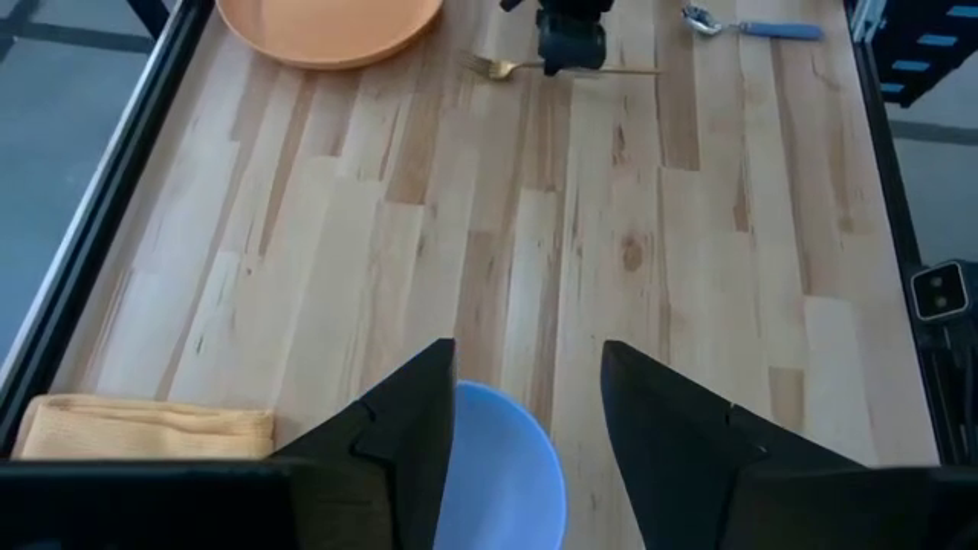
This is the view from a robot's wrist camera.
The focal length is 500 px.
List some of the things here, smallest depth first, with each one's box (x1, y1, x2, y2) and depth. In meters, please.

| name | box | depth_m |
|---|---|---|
| folded yellow cloth | [14, 394, 274, 458] | 0.367 |
| blue bowl | [434, 380, 567, 550] | 0.371 |
| blue handled spoon | [682, 5, 824, 41] | 0.570 |

